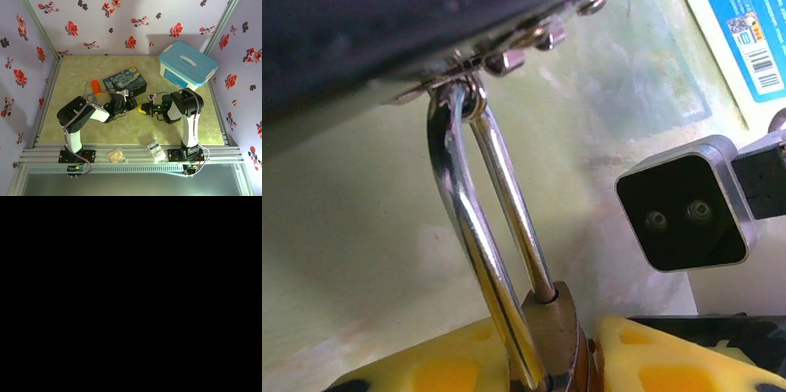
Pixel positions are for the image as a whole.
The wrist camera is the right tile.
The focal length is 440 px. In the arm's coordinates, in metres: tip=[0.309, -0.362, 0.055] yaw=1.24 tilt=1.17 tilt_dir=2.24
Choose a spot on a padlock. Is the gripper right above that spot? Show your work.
Padlock: pixel (557, 338)
Going straight down, the gripper lands at: (442, 315)
Offset right in the picture ≈ -0.014 m, ignoring height (the point only appears right of the landing spot because of the viewpoint)
Offset up in the picture ≈ -0.007 m
Picture right, in the arm's axes = (cos(yaw), sin(yaw)) = (cos(1.24), sin(1.24)) = (0.325, 0.946)
Picture up, in the arm's axes = (-sin(yaw), cos(yaw)) = (-0.946, 0.325)
Move = offset right × picture right + offset up × picture up = -0.014 × (0.325, 0.946) + (-0.007) × (-0.946, 0.325) = (0.002, -0.016) m
Target = tip + move = (0.309, -0.362) + (0.002, -0.016) = (0.311, -0.378) m
Length of the move = √(0.002² + (-0.016)²) = 0.016 m
Lined up (within 0.02 m)? 0.016 < 0.02, so yes
